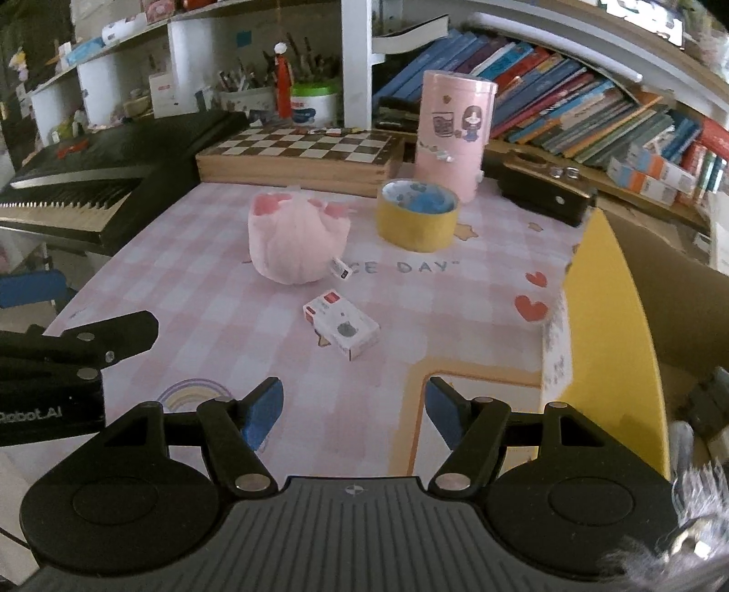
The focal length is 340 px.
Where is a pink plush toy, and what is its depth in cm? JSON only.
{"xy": [296, 243], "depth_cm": 25.0}
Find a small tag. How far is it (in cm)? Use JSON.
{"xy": [342, 270], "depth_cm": 25.9}
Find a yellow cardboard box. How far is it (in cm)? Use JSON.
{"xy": [611, 345], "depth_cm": 12.7}
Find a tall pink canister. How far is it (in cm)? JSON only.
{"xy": [453, 135], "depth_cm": 33.6}
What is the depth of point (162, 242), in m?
0.35
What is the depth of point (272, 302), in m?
0.28
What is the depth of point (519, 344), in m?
0.25
